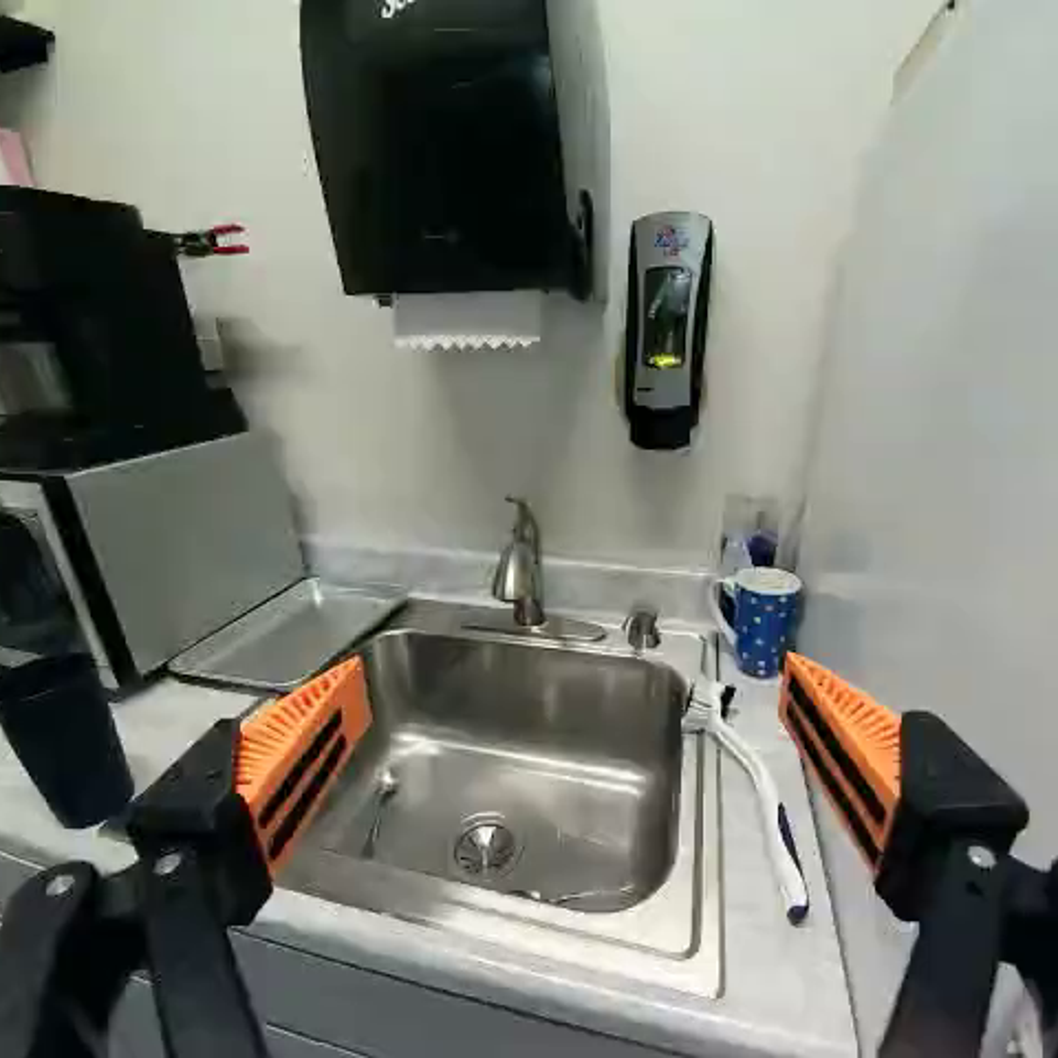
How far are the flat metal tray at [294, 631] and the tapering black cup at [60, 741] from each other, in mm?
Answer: ~397 millimeters
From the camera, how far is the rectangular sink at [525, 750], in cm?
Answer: ~89.9 centimeters
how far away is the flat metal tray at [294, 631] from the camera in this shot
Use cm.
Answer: ~90.8 centimeters
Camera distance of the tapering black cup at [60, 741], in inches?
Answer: ~20.3 inches
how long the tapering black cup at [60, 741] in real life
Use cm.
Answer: ~18.9 centimeters
